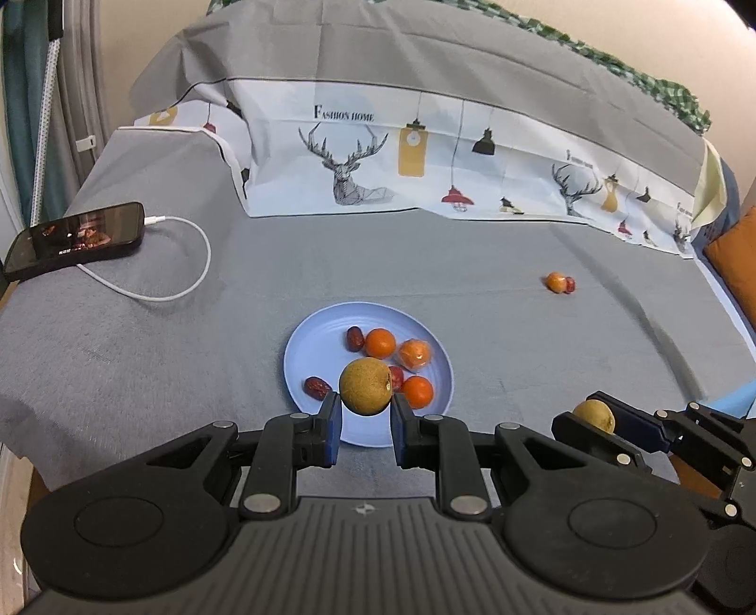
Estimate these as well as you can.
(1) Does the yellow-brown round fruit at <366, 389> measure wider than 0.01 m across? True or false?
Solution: true
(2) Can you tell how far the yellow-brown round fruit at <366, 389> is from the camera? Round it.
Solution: 6 in
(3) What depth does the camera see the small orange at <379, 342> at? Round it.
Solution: 16 in
